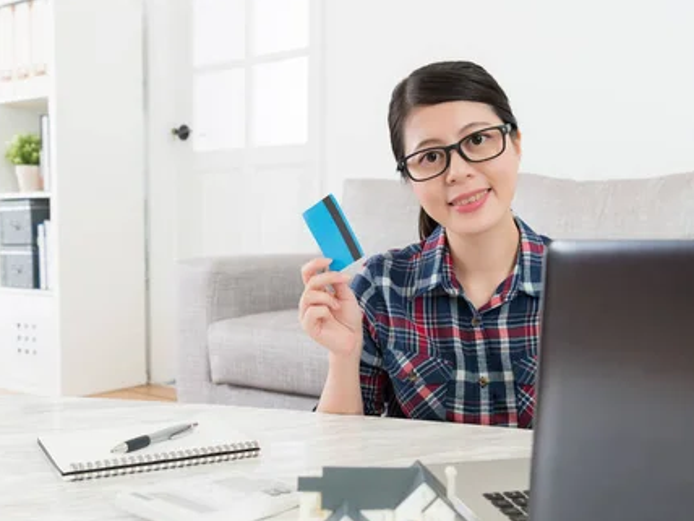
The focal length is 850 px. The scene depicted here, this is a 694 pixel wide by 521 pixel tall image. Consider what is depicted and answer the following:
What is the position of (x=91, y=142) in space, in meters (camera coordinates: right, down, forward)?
(-0.98, -0.45, 3.28)

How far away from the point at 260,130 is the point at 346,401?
7.53ft

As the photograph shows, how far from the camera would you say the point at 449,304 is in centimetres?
116

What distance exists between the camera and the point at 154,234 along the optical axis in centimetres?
350

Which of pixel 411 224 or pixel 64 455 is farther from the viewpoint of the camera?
pixel 411 224

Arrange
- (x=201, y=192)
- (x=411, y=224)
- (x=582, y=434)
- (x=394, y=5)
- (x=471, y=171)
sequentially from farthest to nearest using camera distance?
(x=201, y=192), (x=394, y=5), (x=411, y=224), (x=471, y=171), (x=582, y=434)

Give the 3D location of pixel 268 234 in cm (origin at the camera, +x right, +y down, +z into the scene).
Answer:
(-30, -10, 324)

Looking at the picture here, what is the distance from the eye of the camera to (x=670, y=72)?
222 cm

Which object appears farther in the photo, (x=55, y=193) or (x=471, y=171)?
(x=55, y=193)

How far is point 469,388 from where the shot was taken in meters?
1.13

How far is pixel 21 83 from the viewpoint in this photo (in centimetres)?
330

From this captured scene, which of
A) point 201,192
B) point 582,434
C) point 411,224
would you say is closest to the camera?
point 582,434

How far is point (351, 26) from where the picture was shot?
291 centimetres

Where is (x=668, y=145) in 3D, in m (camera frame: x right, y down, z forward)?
(0.84, -0.30, 2.23)

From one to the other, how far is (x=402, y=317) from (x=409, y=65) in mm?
1733

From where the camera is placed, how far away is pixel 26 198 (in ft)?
10.8

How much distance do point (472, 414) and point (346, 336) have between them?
21 centimetres

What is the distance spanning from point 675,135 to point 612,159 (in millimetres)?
179

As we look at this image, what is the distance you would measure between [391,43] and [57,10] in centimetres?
126

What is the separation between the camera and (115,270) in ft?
11.0

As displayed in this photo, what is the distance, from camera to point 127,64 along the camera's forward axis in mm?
3392

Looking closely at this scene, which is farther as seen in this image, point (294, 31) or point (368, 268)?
point (294, 31)

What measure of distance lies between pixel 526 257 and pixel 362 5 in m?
1.93
